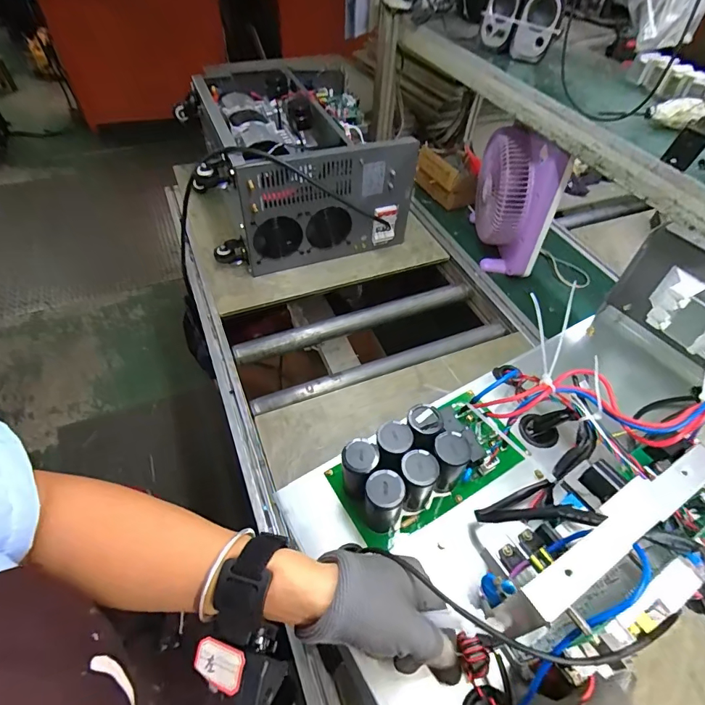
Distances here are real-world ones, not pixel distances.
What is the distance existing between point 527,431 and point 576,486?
12.3cm

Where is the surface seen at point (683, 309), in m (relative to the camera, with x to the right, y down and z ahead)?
(0.376, -0.049, 0.472)

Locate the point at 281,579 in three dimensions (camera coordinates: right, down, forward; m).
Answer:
(-0.047, 0.150, 0.274)

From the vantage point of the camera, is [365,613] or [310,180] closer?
[365,613]

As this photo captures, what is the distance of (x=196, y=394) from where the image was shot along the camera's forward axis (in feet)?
6.05

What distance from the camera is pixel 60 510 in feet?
0.92

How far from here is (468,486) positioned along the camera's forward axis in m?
0.41

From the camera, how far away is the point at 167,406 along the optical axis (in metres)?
1.79

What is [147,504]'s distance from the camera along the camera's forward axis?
0.30 meters

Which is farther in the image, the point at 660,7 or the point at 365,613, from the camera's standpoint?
the point at 660,7

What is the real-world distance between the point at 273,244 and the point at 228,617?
85.3 cm

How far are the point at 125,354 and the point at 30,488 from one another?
1825 millimetres

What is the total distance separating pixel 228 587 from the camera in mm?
275

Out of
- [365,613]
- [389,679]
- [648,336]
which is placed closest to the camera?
[365,613]

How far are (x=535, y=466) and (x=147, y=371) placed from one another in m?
1.83

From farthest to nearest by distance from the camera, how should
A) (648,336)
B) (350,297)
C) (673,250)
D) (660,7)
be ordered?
1. (350,297)
2. (660,7)
3. (648,336)
4. (673,250)

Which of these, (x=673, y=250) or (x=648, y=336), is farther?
(x=648, y=336)

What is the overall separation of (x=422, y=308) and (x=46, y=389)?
1.54 metres

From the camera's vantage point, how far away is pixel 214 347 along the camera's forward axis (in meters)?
0.88

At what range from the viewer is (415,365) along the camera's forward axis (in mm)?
837

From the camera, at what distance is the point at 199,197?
46.32 inches

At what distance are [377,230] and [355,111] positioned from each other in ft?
1.20

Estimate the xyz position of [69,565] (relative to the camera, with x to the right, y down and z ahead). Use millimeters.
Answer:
(-183, 137, 268)
